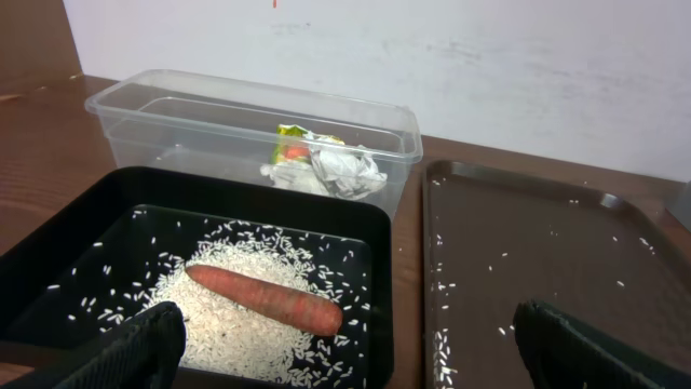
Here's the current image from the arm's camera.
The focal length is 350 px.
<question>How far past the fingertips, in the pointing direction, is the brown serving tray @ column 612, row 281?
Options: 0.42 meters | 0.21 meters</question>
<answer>0.21 meters</answer>
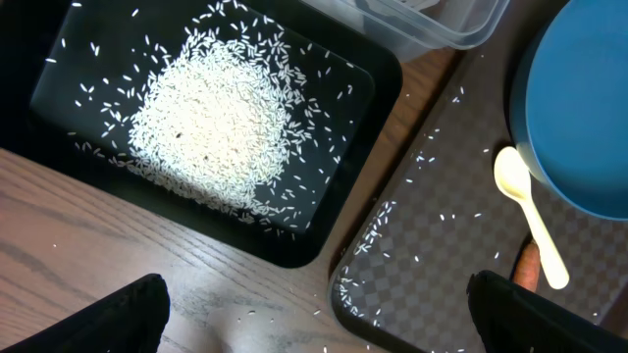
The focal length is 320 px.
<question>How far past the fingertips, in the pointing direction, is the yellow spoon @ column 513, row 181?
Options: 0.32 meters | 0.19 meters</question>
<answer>0.19 meters</answer>
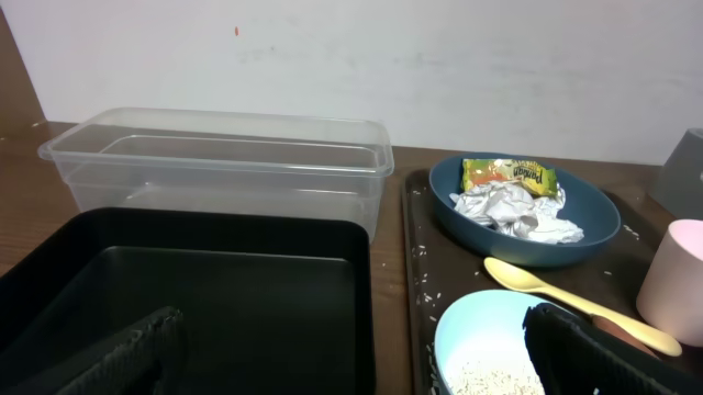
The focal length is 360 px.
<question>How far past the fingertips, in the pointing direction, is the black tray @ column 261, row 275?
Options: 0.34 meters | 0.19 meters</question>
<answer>0.19 meters</answer>
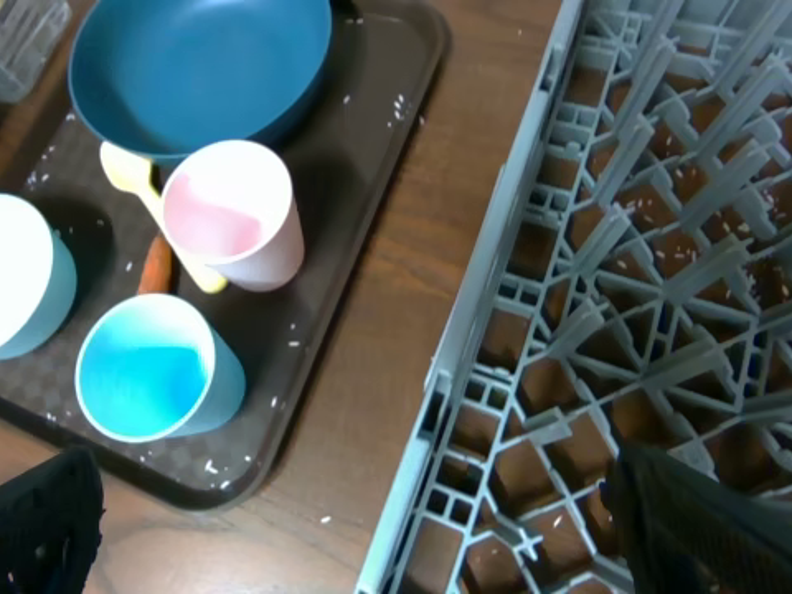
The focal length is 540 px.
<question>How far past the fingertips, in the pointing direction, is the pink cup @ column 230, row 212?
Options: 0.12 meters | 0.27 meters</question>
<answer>0.27 meters</answer>
